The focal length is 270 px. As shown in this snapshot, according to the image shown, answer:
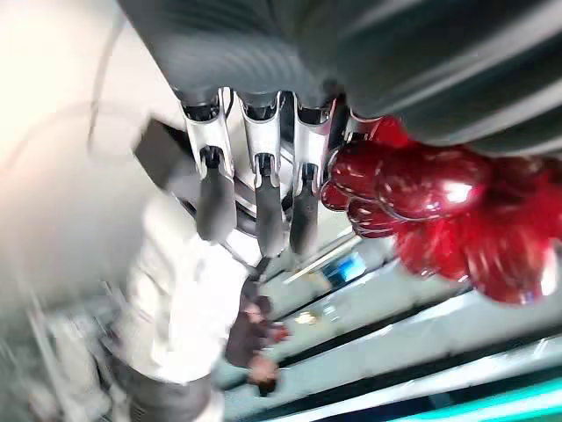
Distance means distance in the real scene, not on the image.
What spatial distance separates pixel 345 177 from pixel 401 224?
0.033 meters

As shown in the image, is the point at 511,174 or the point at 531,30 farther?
the point at 511,174

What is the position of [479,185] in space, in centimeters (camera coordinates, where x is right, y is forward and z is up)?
(6.7, 9.8, 1.5)

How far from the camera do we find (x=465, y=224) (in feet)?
0.353

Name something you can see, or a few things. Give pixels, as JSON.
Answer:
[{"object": "grapes", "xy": [440, 194]}]

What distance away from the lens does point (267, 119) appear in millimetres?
141

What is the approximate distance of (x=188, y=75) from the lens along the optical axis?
0.335ft

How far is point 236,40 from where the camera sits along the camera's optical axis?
3.30 inches

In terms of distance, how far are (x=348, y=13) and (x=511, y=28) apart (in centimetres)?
3.1

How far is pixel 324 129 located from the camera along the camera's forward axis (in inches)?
4.93

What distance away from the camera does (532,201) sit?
3.66 inches

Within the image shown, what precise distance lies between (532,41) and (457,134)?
0.023m

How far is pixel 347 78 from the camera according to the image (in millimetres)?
75

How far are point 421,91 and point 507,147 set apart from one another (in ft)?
0.085

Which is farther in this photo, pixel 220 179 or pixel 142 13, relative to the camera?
pixel 220 179

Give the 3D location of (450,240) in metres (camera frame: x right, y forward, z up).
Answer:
(0.066, 0.113, -0.005)

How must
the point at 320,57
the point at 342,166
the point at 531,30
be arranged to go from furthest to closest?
the point at 342,166, the point at 320,57, the point at 531,30

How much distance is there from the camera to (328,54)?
7.0 cm
